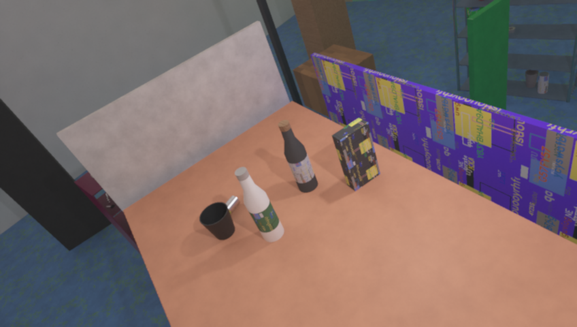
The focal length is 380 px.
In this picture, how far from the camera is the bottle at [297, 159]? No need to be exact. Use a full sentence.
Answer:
The depth of the bottle at [297, 159] is 104 cm.
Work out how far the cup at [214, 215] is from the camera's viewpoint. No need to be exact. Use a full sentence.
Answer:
The cup at [214, 215] has a depth from the camera of 110 cm.
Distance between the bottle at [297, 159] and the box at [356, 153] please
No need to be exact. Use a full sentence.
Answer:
The estimated distance from the box at [356, 153] to the bottle at [297, 159] is 16 cm.
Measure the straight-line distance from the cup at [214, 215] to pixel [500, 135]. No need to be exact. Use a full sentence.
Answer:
The vector from the cup at [214, 215] to pixel [500, 135] has a length of 79 cm.
